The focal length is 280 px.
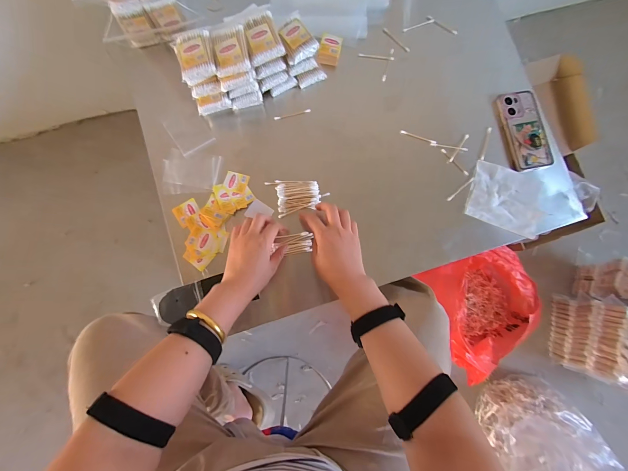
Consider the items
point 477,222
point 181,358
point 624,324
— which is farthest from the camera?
point 624,324

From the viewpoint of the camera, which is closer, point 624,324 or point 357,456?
point 357,456

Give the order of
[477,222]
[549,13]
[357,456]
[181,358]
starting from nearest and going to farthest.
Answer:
[181,358] → [357,456] → [477,222] → [549,13]

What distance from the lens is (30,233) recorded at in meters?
0.921

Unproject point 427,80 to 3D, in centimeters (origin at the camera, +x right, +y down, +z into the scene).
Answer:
(23.2, -31.7, 57.6)

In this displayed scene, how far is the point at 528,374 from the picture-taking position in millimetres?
926

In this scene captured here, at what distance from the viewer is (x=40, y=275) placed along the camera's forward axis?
2.967 ft

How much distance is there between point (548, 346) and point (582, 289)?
221 millimetres

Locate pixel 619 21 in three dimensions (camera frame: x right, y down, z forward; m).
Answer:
(1.227, -0.862, 1.125)

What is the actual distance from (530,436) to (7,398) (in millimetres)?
1530

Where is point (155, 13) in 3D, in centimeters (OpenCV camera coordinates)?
(-27.7, -38.8, 49.3)

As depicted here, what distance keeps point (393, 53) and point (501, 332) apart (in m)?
0.874

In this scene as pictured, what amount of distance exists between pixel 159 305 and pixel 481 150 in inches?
26.55

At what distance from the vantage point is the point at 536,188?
548 millimetres

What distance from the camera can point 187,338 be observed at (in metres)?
0.346

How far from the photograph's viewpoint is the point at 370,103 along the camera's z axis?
22.02 inches

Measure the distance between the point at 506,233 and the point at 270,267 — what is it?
443 millimetres

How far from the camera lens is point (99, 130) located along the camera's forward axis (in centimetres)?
94.1

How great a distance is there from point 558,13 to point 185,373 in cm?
167.7

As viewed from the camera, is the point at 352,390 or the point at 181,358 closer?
the point at 181,358

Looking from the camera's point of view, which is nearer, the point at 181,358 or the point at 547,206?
the point at 181,358

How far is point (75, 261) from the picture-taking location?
92.4 centimetres

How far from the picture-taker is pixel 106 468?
0.761ft
